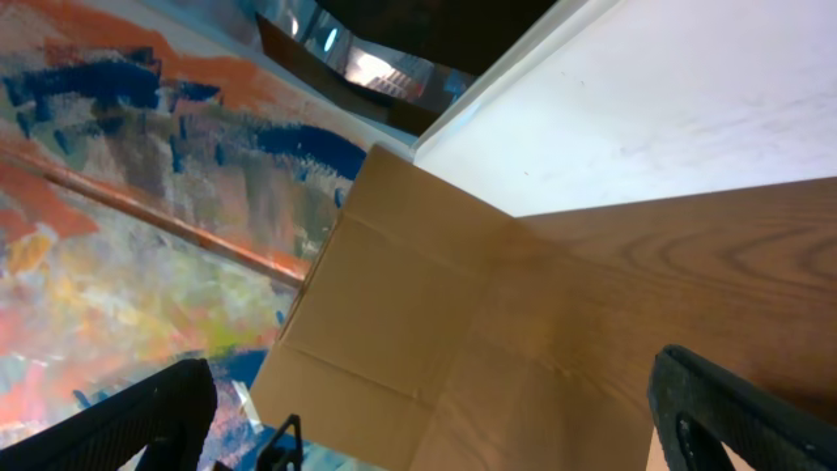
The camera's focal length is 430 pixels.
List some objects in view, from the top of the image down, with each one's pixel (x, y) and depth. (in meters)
- colorful abstract painting: [224, 148], 1.124 m
- brown cardboard box: [433, 327], 1.233 m

